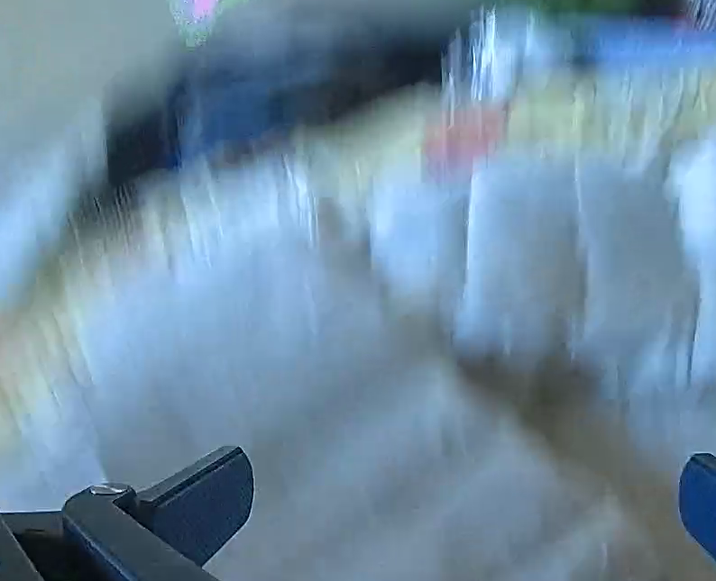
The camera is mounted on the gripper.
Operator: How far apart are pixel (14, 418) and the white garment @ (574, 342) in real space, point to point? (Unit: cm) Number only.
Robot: 46.6
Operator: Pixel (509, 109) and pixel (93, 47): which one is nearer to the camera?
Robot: pixel (509, 109)
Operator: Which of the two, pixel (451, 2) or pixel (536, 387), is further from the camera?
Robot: pixel (451, 2)
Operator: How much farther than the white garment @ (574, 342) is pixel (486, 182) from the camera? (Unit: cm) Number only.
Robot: 9.1
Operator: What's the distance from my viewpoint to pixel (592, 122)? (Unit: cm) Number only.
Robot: 57.6
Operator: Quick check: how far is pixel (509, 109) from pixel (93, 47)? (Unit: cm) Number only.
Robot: 173.3
